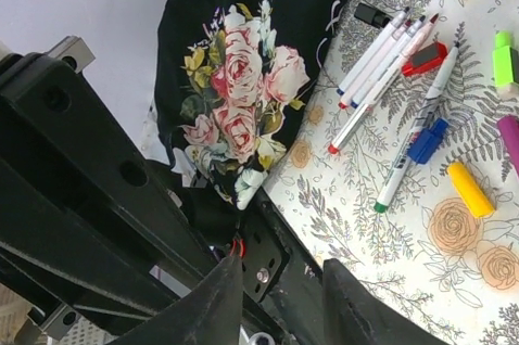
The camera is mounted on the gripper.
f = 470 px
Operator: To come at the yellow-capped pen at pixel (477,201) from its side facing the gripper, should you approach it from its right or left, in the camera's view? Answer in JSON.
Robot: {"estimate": "left"}
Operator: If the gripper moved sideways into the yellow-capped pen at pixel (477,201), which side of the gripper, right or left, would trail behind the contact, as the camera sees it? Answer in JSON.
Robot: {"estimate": "left"}
